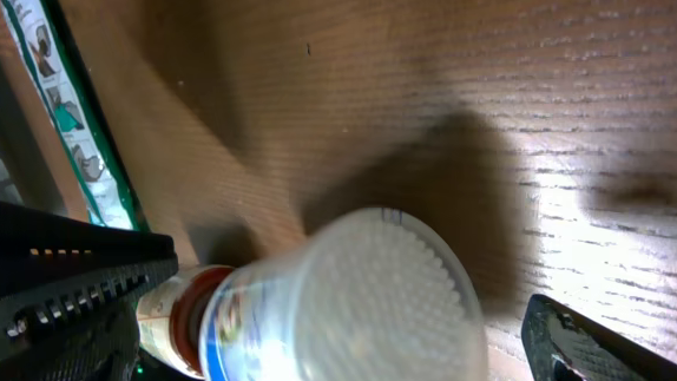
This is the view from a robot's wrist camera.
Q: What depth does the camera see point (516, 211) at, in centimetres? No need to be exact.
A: 12 cm
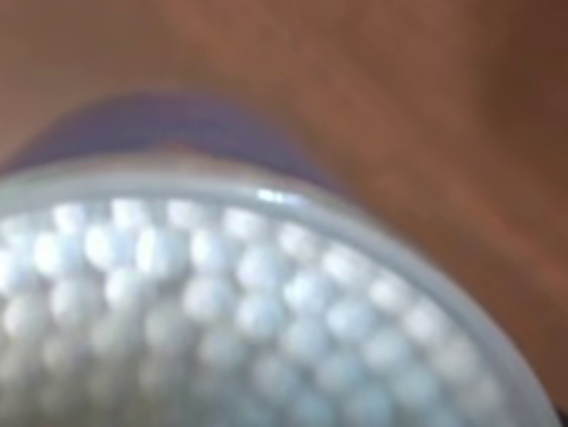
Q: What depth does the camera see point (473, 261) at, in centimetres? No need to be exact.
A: 38 cm
